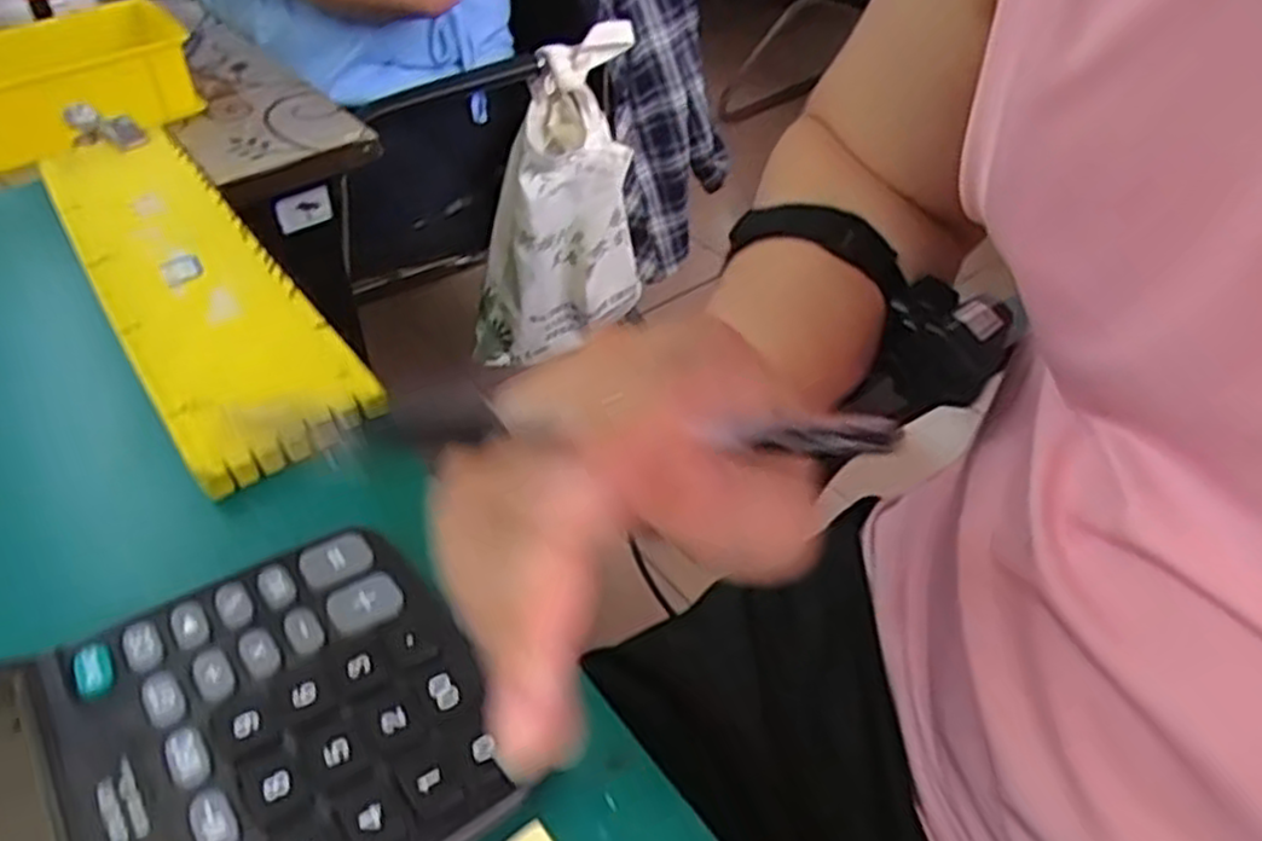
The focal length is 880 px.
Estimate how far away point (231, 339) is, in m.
0.450
